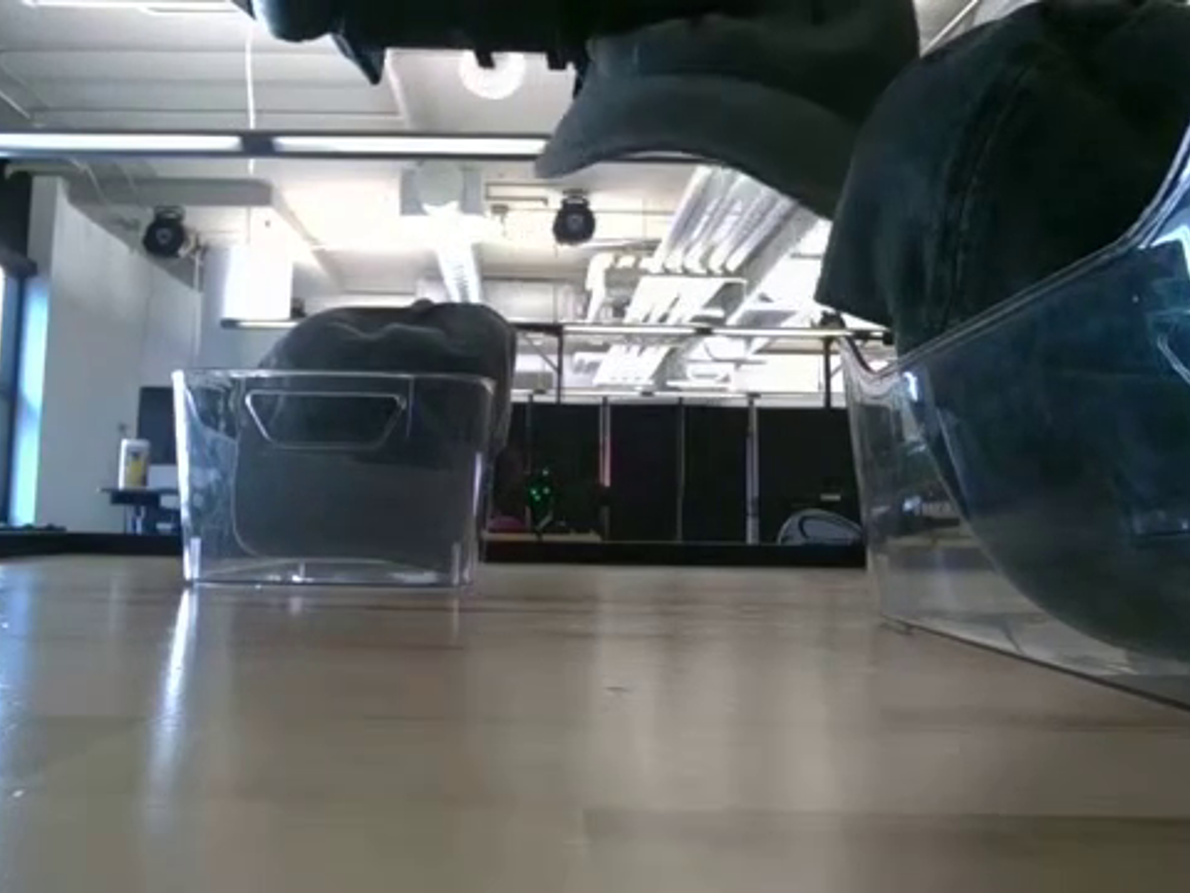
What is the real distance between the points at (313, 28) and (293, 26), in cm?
1.2
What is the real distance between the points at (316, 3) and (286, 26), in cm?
2.5
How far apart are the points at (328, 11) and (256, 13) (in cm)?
4.3
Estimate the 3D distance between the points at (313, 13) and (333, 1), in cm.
1.4
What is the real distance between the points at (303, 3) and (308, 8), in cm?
0.5
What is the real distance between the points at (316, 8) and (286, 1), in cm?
1.8
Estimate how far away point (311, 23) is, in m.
0.46
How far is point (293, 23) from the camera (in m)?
0.46
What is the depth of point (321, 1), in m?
0.45
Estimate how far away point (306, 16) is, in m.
0.46
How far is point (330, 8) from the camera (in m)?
0.46
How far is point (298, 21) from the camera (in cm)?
45.9
